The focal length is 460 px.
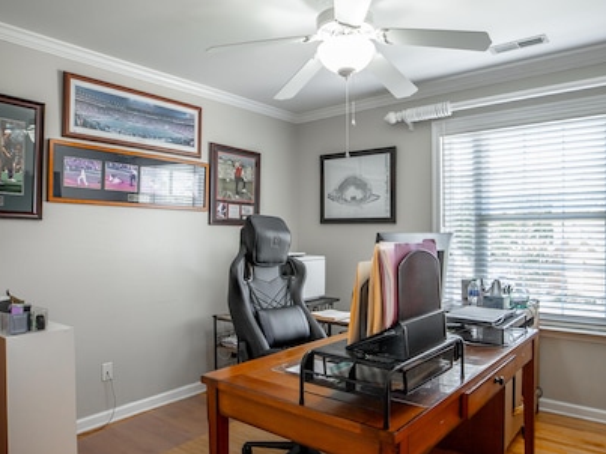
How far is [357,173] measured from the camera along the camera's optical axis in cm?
421

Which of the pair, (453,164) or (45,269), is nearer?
(45,269)

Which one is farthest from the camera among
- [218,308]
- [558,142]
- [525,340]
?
[218,308]

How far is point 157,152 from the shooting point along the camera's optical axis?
11.2ft

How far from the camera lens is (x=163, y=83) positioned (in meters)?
3.45

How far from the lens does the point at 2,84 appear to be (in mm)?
2638

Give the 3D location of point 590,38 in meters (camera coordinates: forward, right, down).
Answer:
(2.85, 1.77, -1.16)

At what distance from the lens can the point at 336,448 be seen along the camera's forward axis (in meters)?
1.33

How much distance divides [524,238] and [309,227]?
1.95 metres

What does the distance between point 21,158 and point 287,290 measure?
175 centimetres

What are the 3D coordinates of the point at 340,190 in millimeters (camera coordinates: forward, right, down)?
(4322, 350, -345)

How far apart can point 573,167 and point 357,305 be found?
8.24 ft

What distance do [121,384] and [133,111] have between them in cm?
190

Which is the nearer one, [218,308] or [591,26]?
[591,26]

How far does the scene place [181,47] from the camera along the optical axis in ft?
9.65

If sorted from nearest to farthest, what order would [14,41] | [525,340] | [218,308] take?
[525,340] < [14,41] < [218,308]

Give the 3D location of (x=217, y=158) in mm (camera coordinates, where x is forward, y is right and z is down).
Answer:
(3842, -714, -570)

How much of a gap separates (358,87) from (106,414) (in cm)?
308

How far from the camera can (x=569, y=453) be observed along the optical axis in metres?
2.67

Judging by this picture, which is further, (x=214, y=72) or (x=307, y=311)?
(x=214, y=72)

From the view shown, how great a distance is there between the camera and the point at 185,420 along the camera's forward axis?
10.5 feet

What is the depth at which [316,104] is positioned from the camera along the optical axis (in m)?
4.30

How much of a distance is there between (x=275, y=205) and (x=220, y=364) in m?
1.53
